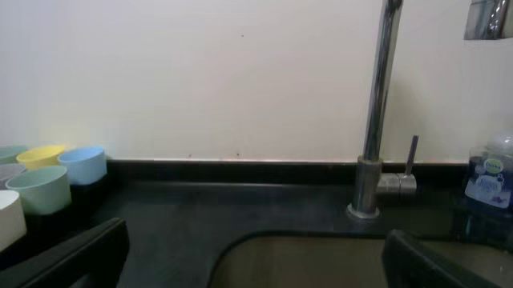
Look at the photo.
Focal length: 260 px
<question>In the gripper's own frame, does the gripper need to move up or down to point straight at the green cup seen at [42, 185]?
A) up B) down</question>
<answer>B) down</answer>
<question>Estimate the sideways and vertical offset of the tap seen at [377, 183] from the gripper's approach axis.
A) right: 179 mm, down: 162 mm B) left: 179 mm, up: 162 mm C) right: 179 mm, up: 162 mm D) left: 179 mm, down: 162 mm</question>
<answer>A) right: 179 mm, down: 162 mm</answer>
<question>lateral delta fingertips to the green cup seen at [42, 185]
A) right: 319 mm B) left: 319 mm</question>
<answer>B) left: 319 mm</answer>
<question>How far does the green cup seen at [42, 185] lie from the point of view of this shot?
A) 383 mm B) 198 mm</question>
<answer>A) 383 mm</answer>
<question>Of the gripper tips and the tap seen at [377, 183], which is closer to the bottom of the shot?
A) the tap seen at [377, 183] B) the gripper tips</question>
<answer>B) the gripper tips</answer>
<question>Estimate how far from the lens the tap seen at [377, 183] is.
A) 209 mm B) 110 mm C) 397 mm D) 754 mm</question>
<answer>C) 397 mm</answer>
